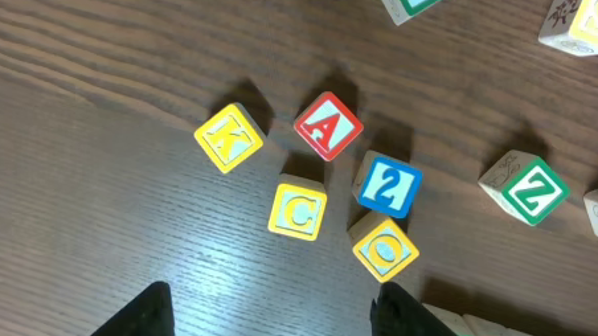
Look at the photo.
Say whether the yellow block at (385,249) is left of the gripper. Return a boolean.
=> false
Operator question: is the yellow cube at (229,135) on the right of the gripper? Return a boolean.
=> false
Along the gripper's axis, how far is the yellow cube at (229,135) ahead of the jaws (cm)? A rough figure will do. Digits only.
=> 16
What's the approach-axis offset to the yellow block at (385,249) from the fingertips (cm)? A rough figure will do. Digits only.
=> 13
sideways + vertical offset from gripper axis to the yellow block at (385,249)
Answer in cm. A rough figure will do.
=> 7 to the right; 9 down
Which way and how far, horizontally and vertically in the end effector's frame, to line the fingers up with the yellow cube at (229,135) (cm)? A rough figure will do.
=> 2 to the left; 3 down
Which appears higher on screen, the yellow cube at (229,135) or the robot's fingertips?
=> the yellow cube at (229,135)
